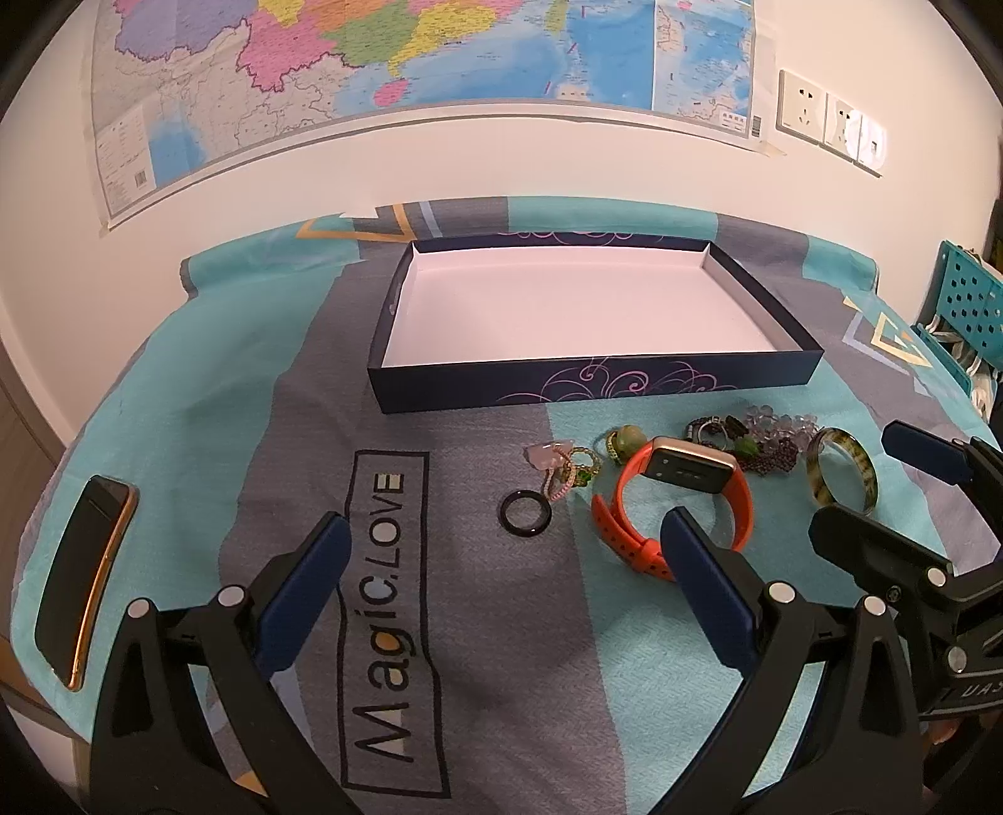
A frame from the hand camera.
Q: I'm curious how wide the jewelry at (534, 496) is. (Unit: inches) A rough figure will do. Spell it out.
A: one inch
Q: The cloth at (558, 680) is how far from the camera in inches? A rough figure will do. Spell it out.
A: four inches
